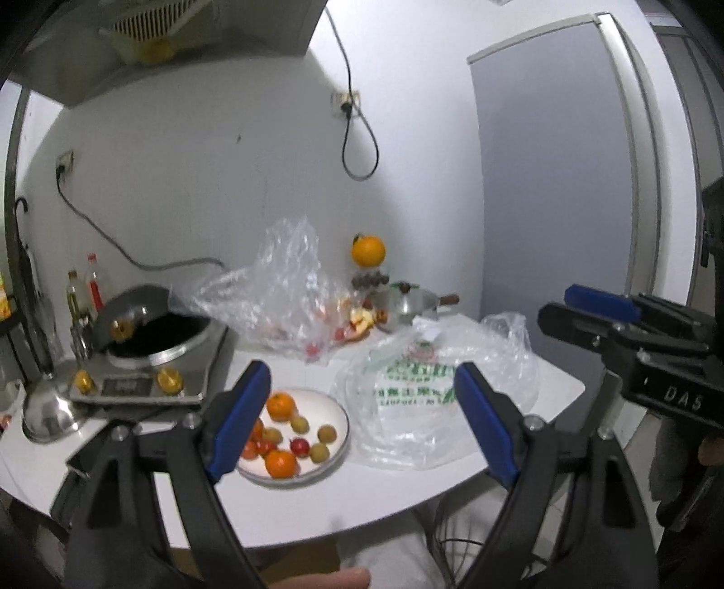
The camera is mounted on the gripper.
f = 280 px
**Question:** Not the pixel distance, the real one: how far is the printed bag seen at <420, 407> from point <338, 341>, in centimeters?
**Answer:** 25.3 centimeters

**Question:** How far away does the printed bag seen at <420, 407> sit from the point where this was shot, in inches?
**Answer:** 15.8 inches

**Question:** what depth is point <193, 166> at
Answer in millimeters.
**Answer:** 643 millimeters

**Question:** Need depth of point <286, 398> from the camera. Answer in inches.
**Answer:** 14.8 inches

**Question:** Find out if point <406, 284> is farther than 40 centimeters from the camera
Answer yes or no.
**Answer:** yes

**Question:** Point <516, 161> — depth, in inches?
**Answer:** 23.9 inches

